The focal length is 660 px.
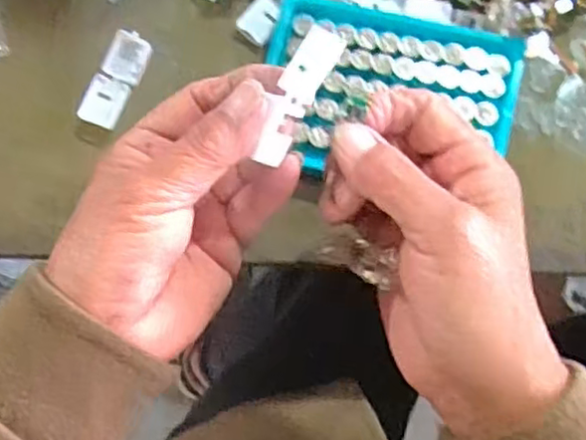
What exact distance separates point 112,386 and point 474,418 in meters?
0.136

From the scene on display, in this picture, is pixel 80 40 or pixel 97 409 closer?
pixel 97 409

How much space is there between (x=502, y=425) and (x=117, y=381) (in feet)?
0.466

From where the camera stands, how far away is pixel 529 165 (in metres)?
0.366

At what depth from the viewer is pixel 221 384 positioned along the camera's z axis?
0.518 meters

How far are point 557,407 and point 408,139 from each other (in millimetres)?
116

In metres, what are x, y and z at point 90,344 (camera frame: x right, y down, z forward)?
(-0.072, 0.044, 0.230)

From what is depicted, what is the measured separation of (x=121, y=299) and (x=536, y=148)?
9.57 inches

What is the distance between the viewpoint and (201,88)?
27.2 centimetres

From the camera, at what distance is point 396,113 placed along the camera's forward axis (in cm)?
27.0

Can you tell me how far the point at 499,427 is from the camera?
243 mm

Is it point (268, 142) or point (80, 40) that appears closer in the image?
point (268, 142)

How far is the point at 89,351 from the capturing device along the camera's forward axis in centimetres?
23.1

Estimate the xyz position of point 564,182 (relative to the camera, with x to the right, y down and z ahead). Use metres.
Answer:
(0.145, -0.020, 0.363)

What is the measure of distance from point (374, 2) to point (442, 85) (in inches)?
2.51

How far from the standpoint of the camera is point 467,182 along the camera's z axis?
0.259 m

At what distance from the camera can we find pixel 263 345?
52.3 centimetres

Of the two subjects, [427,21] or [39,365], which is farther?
[427,21]

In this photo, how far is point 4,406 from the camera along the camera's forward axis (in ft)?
0.748

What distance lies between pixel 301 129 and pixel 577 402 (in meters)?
0.151

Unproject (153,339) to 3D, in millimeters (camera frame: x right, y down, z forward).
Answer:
(-53, 46, 250)
